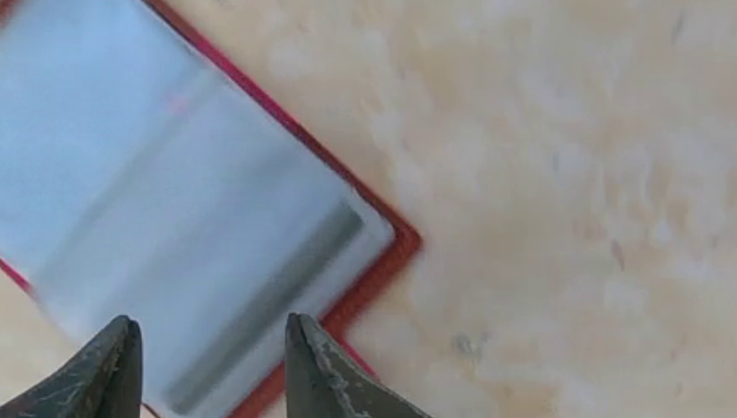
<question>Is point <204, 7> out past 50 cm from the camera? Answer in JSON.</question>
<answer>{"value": false}</answer>
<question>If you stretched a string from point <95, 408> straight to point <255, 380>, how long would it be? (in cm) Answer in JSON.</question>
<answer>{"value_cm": 15.1}</answer>
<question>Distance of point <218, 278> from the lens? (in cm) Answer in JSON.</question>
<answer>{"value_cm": 23.7}</answer>
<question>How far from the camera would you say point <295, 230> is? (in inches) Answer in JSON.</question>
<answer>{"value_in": 9.3}</answer>
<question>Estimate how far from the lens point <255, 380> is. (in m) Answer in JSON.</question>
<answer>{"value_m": 0.239}</answer>
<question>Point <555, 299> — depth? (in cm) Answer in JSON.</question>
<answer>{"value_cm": 24.6}</answer>
